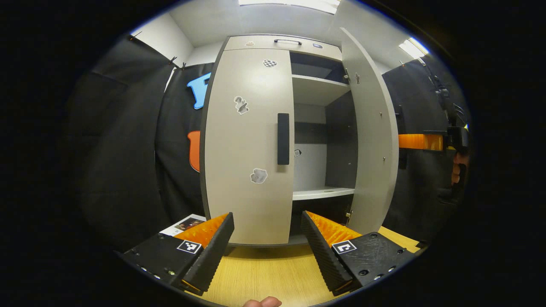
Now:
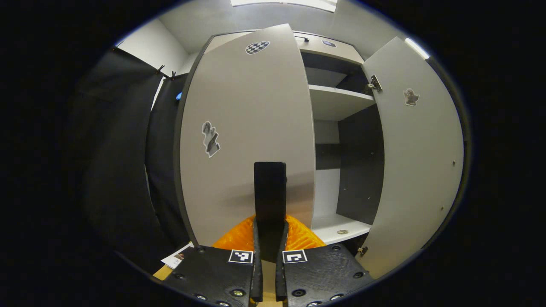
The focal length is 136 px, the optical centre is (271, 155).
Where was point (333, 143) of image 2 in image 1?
[322, 123]
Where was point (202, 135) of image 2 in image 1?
[235, 103]
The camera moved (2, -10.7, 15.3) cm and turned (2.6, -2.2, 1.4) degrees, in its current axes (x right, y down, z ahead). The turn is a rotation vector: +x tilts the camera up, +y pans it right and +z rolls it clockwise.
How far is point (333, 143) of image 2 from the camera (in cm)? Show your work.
In image 1: (322, 123)
Lens distortion: too large to triangulate
Estimated depth: about 46.5 cm
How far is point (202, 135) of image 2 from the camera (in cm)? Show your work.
In image 1: (235, 103)
Lens distortion: too large to triangulate
Estimated depth: about 19.1 cm
